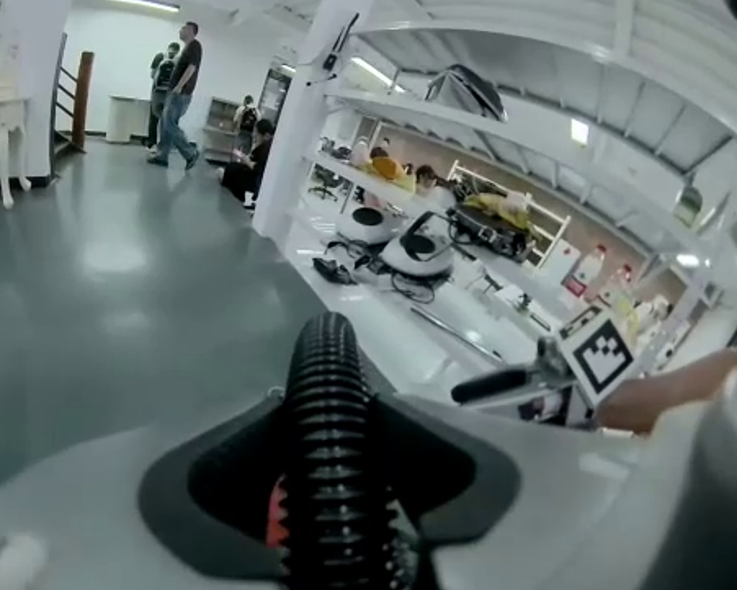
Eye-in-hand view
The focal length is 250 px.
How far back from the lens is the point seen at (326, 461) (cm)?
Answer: It's 8.6 cm away.
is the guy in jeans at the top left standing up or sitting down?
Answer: standing up
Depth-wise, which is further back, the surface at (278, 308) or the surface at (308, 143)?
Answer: The more distant is the surface at (308, 143).
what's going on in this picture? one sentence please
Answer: a tilted wide-angle view of a bright indoor workspace with a grey floor, a few people in the background, white shelving holding assorted gear on the right, and a black ribbed part in the foreground.
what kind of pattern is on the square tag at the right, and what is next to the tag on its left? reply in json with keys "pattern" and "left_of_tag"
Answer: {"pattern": "black and white blocky marker", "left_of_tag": "black handle-like part"}
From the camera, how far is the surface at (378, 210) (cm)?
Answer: The surface at (378, 210) sits about 142.2 cm away.
